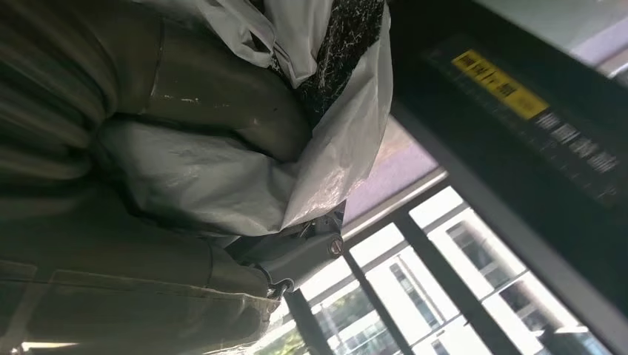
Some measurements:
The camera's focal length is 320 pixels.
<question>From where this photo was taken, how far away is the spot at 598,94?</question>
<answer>0.300 metres from the camera.</answer>
